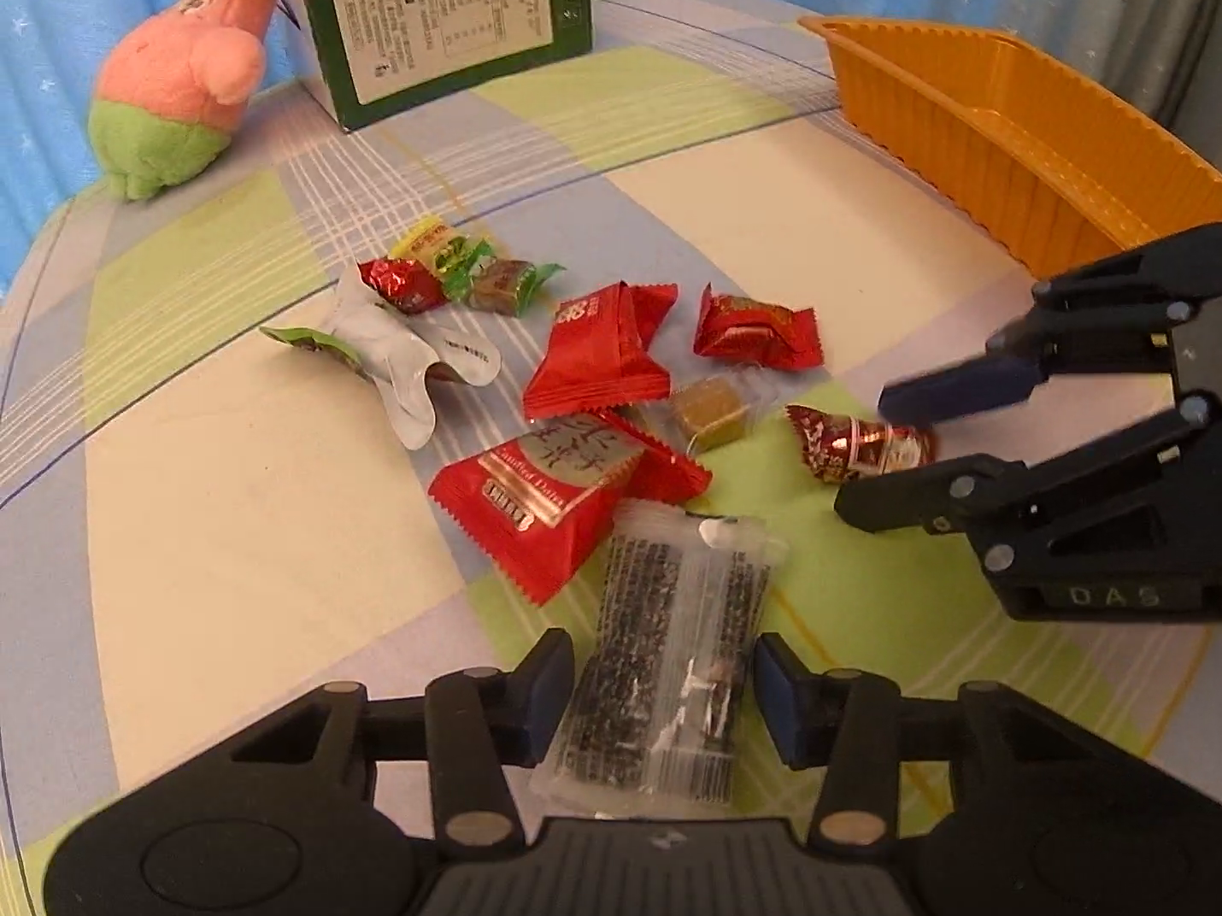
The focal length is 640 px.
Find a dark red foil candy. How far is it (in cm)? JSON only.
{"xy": [854, 451], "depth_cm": 19.2}
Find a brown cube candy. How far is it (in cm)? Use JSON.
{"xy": [708, 402], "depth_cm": 20.7}
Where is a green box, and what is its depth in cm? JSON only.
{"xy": [445, 27], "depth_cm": 33.1}
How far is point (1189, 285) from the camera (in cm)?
12.8
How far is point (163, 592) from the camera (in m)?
0.174
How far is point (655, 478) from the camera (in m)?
0.181
